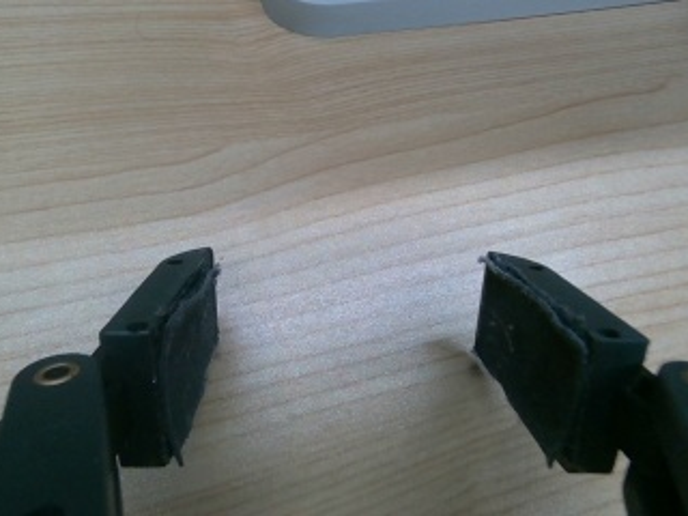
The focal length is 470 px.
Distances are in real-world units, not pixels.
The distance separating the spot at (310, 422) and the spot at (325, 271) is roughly 0.037 metres.
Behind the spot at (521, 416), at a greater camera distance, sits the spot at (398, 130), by 0.065 metres.
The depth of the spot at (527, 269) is 0.089 metres.
